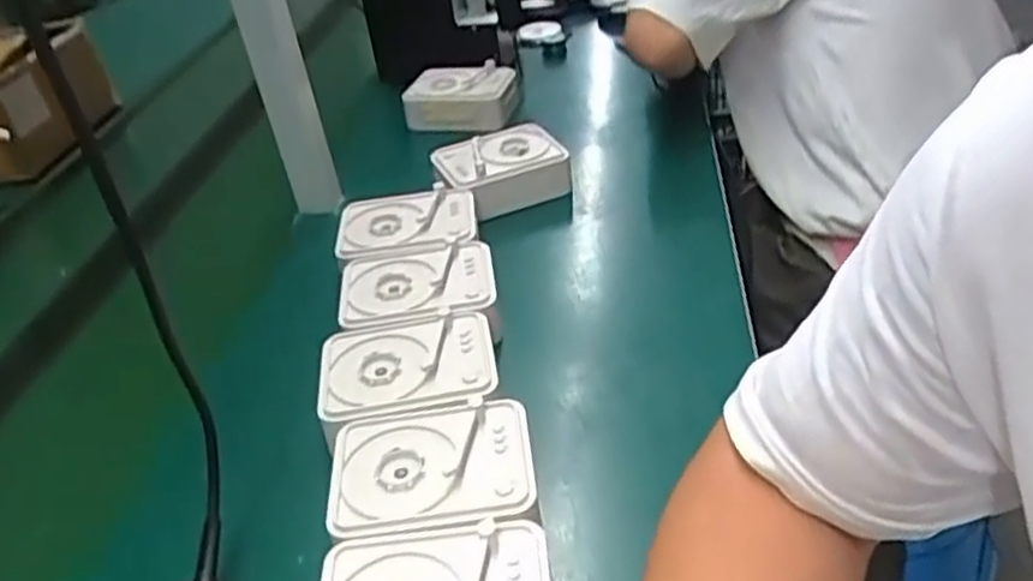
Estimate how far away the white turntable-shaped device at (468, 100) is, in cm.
103.0
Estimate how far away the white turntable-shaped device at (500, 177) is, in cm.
85.8
